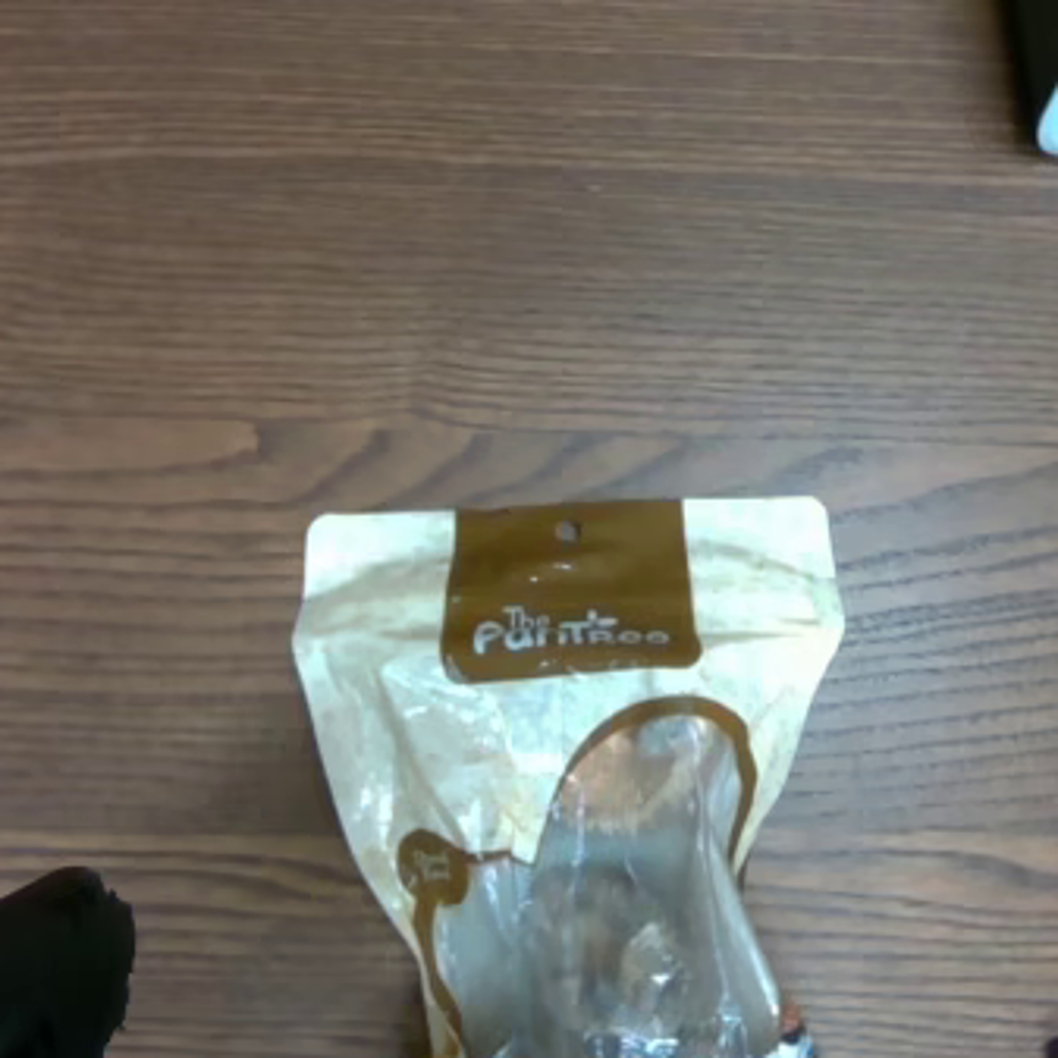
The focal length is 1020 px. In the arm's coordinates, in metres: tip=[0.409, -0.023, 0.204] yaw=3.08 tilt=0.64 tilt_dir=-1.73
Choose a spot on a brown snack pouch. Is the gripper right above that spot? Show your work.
Brown snack pouch: at (560, 657)
Where the gripper would land: (607, 811)
Offset right in the picture ~ -0.014 m
Offset up in the picture ~ 0.040 m
Picture right, in the arm's axes = (cos(yaw), sin(yaw)) = (cos(3.08), sin(3.08)) = (-0.998, 0.062)
Picture up, in the arm's axes = (-sin(yaw), cos(yaw)) = (-0.062, -0.998)
Move = offset right * picture right + offset up * picture up = -0.014 * (-0.998, 0.062) + 0.040 * (-0.062, -0.998) = (0.011, -0.041) m
Target = tip + move = (0.409, -0.023) + (0.011, -0.041) = (0.420, -0.064) m
Length of the move = sqrt(0.011**2 + (-0.041)**2) = 0.042 m
Lined up (within 0.02 m)? 0.042 >= 0.02, so no
